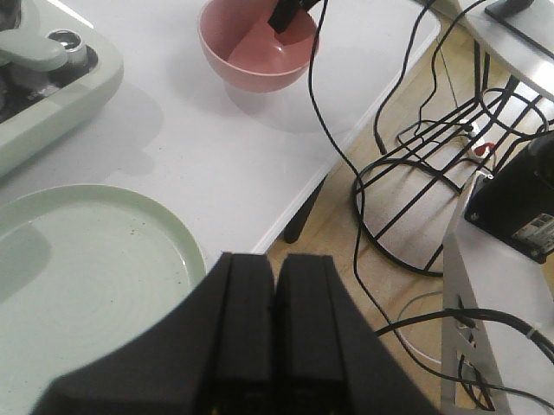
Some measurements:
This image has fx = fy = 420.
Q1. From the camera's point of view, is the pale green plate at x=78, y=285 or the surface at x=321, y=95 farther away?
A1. the surface at x=321, y=95

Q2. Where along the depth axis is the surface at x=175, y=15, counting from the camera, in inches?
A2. 22.1 in

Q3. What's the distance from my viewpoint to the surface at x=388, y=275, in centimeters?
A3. 134.1 cm

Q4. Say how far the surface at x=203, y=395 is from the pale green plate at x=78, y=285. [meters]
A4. 0.296 m

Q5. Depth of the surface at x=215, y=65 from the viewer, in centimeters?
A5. 44.7 cm

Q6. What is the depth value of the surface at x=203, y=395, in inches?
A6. 2.6 in

